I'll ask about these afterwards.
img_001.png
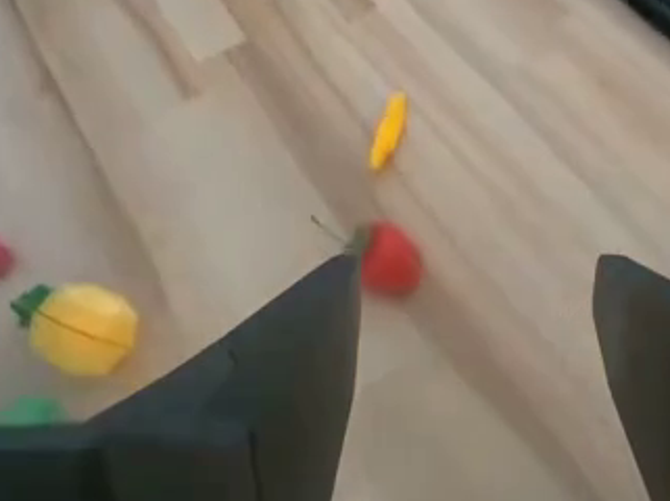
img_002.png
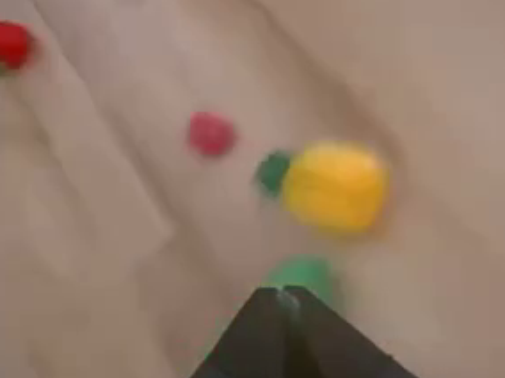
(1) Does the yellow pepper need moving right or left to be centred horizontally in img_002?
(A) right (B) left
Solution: B
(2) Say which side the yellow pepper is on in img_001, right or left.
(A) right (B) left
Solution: B
